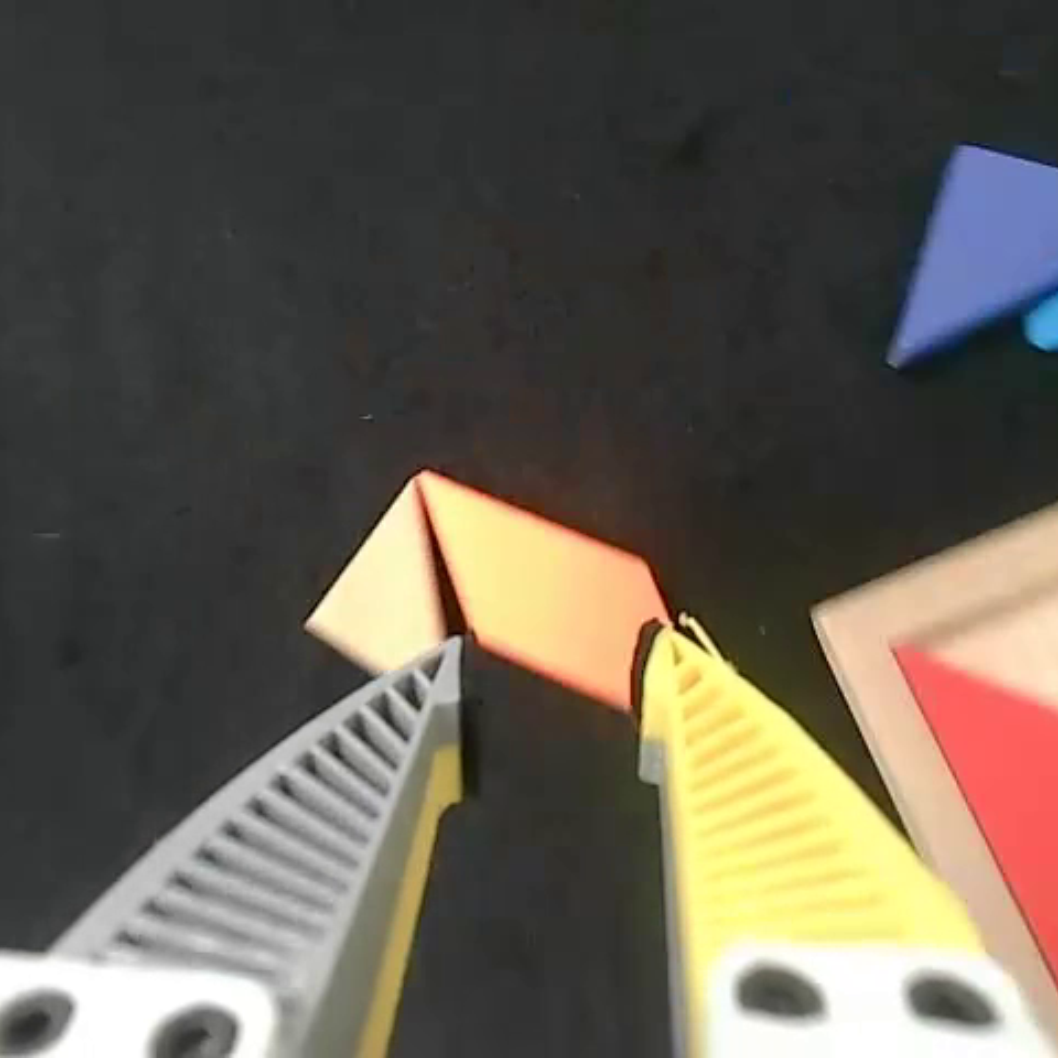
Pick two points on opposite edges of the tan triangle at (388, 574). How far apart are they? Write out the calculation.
True size ≈ 2.1 cm
Edges: (358, 552), (443, 615)
Size in the image = √((443 - 358)² + (615 - 552)²) = 106 px
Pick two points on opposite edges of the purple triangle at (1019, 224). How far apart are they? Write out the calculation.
True size ≈ 3.1 cm
Edges: (984, 150), (1051, 291)
Size in the image = √((1051 - 984)² + (291 - 150)²) = 156 px
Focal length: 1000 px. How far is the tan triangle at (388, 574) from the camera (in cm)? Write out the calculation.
Depth = focal length × true size / size in the image = 1000 × 2.1 / 106 = 19.8 cm
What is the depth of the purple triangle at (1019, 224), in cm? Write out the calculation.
Depth = focal length × true size / size in the image = 1000 × 3.1 / 156 = 19.9 cm
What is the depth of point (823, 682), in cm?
18.6
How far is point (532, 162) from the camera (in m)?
0.219
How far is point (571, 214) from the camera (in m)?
0.215
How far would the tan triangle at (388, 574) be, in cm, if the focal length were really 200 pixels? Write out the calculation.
Depth = focal length × true size / size in the image = 200 × 2.1 / 106 = 4.0 cm
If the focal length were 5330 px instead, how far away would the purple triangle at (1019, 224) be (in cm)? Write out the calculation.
Depth = focal length × true size / size in the image = 5330 × 3.1 / 156 = 105.9 cm
